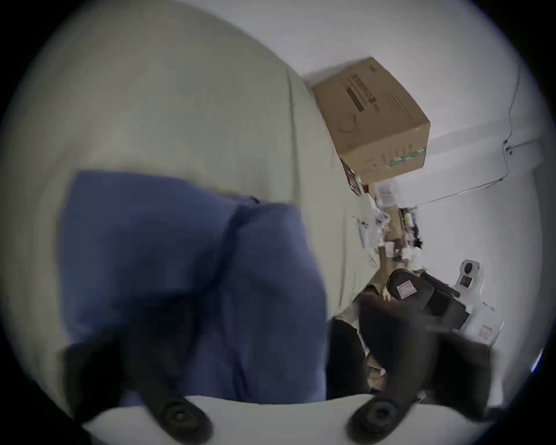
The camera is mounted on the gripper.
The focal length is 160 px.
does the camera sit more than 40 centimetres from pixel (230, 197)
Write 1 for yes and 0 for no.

0

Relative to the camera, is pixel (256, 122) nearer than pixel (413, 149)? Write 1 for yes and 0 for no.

1

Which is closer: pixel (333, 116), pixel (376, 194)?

Pixel (333, 116)

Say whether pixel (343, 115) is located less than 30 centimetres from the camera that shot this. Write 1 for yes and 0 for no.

0

